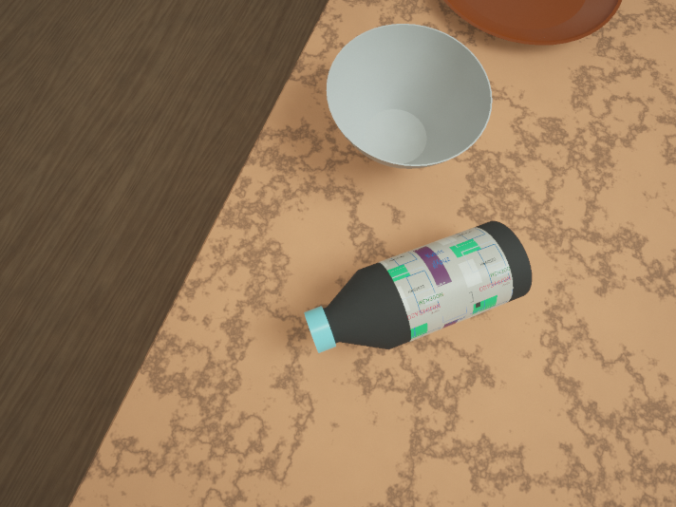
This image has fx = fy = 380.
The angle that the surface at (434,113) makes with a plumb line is 33 degrees.
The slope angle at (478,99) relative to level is 66 degrees.
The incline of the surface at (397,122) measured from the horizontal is 0 degrees.
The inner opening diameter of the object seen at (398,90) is 12.1 cm.
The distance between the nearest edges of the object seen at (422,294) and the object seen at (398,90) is 5.2 cm.
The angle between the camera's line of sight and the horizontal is 74 degrees.
